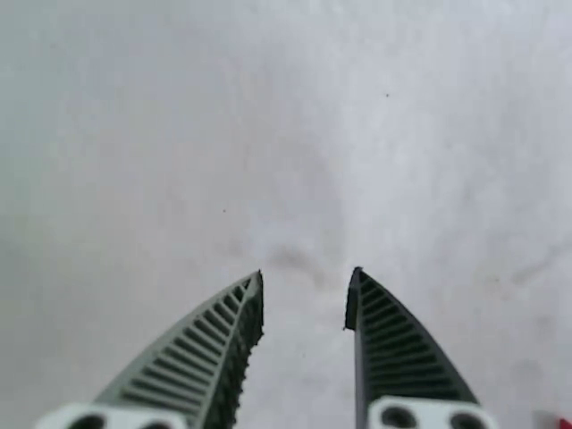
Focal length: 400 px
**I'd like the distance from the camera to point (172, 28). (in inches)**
4.9

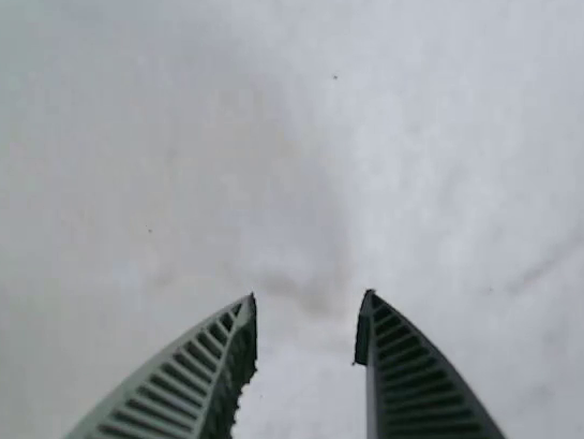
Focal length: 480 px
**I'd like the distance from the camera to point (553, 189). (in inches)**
5.4

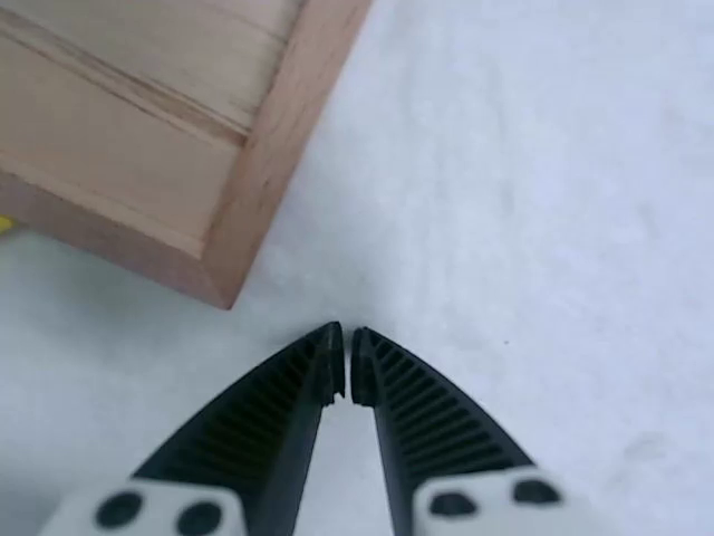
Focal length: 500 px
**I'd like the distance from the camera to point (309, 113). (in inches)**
3.9

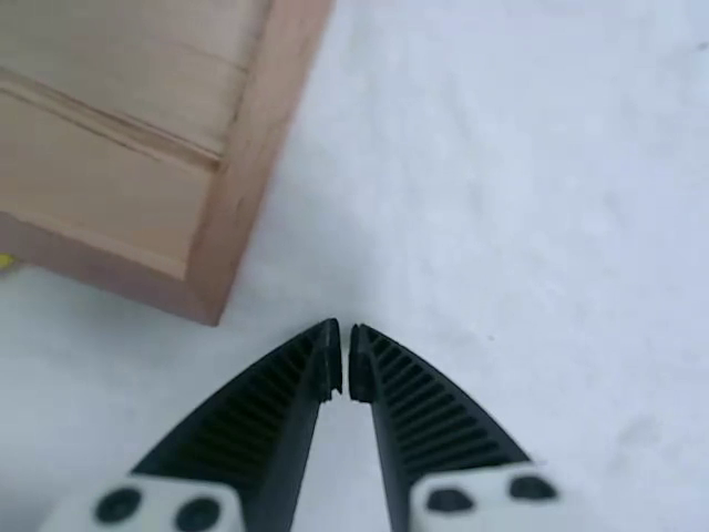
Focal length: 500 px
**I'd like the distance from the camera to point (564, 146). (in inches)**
4.2

